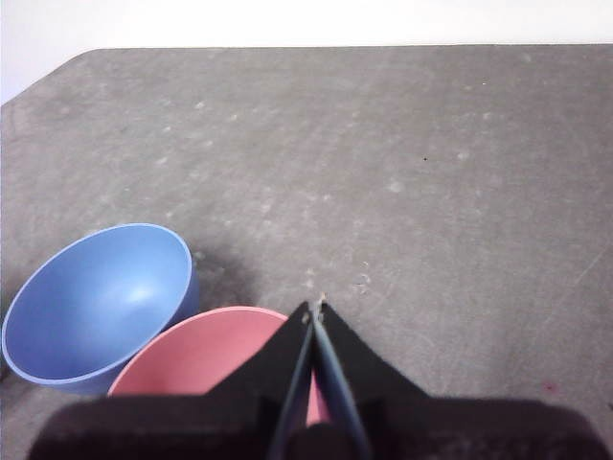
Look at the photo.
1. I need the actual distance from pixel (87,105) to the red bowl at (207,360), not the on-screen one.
I'd say 60.6 centimetres.
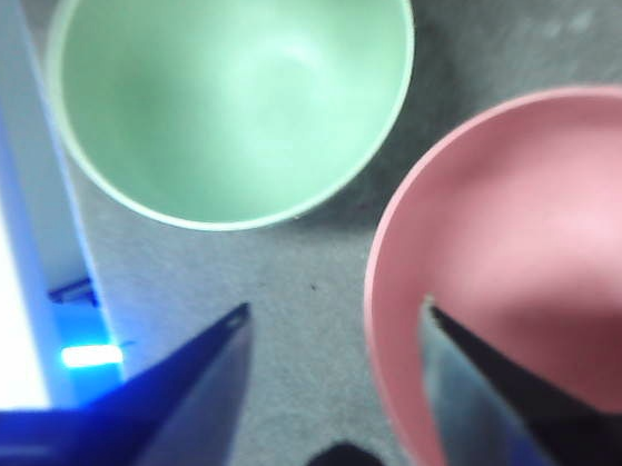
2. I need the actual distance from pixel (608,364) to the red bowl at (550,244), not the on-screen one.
I'd say 5.6 centimetres.
